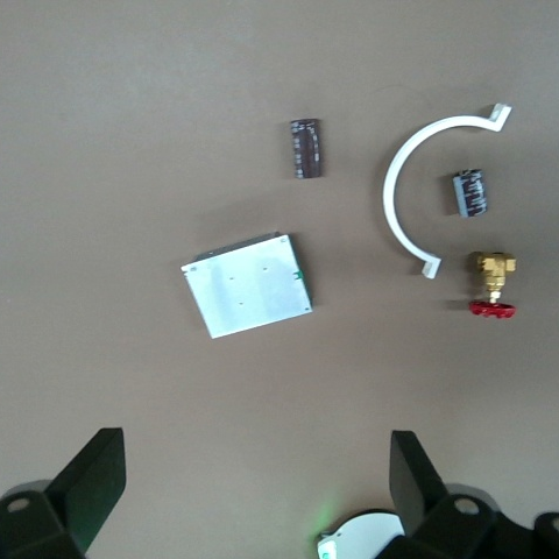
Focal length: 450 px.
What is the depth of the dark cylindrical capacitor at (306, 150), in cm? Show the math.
Real span ≈ 6.1 cm
Edges: (304, 119), (309, 177)
Apparent span = √((309 - 304)² + (177 - 119)²) = 58 px
Distance = focal length · real span / apparent span = 450 · 6.1 / 58 = 47.3 cm
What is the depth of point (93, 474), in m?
0.127
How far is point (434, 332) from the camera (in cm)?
57.7
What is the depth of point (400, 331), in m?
0.579
